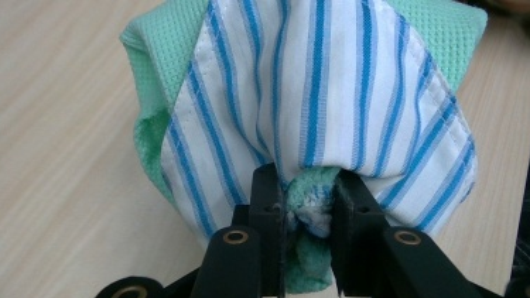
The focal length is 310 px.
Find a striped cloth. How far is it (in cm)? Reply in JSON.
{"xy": [314, 89], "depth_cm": 8.2}
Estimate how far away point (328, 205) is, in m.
0.090
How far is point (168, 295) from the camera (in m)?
0.062
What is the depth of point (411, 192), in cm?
9.4
